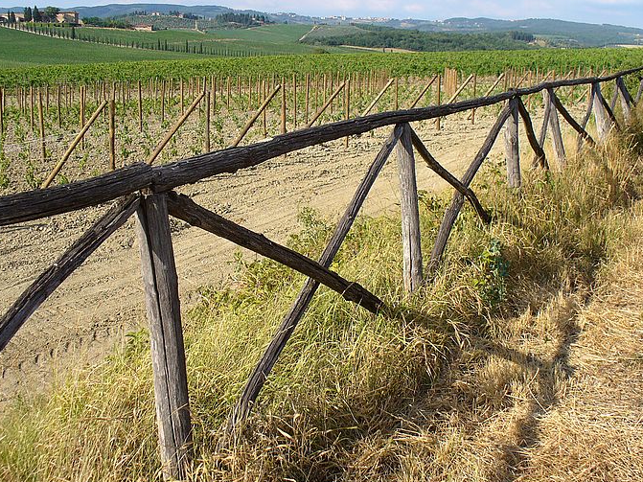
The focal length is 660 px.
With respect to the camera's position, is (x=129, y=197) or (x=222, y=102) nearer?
(x=129, y=197)

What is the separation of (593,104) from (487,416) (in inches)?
252

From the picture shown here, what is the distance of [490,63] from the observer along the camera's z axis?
47.7m

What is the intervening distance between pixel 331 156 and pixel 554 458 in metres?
12.0

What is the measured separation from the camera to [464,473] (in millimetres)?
3084

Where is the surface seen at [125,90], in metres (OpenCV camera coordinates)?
(-9.82, -7.53, 33.28)

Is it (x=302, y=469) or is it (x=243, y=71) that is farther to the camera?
(x=243, y=71)

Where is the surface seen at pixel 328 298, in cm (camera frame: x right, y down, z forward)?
(4, 34, 384)

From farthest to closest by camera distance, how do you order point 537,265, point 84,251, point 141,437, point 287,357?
point 537,265 > point 287,357 > point 141,437 > point 84,251

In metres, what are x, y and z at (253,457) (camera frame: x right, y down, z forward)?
(-0.28, 0.91, 2.77)

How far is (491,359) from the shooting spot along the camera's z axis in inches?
158

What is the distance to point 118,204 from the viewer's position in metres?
2.43

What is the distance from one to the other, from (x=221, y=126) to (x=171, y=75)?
1058 inches

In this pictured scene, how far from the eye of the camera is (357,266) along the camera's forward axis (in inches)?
175

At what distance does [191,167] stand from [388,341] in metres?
1.67

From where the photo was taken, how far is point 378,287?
13.9 feet

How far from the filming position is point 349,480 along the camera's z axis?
9.95 ft

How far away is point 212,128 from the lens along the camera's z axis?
20.5 m

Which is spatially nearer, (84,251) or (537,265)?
(84,251)

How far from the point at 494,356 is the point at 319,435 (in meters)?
1.42

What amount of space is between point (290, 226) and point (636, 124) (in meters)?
5.71

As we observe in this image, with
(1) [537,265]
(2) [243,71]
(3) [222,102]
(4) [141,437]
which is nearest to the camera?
(4) [141,437]

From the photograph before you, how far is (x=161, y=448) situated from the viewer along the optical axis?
2.68 m
